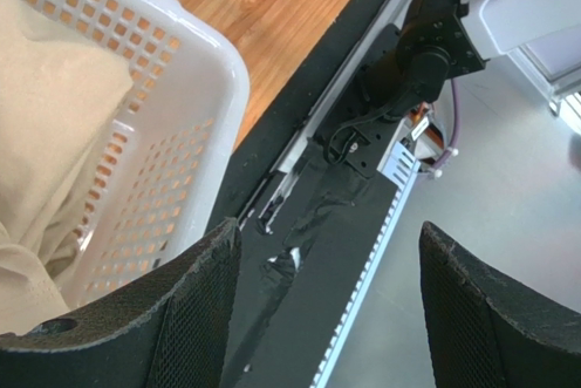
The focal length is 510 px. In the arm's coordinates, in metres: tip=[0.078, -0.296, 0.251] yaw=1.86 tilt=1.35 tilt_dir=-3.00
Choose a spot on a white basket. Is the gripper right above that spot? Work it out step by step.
White basket: at (159, 171)
Spot straight below the gripper: (126, 318)
Gap right in the picture ≈ -0.005 m (measured in the arm's xy plane; from this camera angle, the point appears right of the landing spot)
Gap up in the picture ≈ 0.088 m
Picture right, in the arm's axes = (cos(yaw), sin(yaw)) = (cos(1.86), sin(1.86)) = (-0.285, 0.958)
Picture up, in the arm's axes = (-sin(yaw), cos(yaw)) = (-0.958, -0.285)
Move = gap right * picture right + gap up * picture up = -0.005 * (-0.285, 0.958) + 0.088 * (-0.958, -0.285) = (-0.083, -0.030) m
New position = tip + move = (0.078, -0.296) + (-0.083, -0.030) = (-0.005, -0.326) m
Distance to move = sqrt((-0.083)^2 + (-0.030)^2) = 0.088 m
Lined up (within 0.02 m)? 0.088 >= 0.02, so no
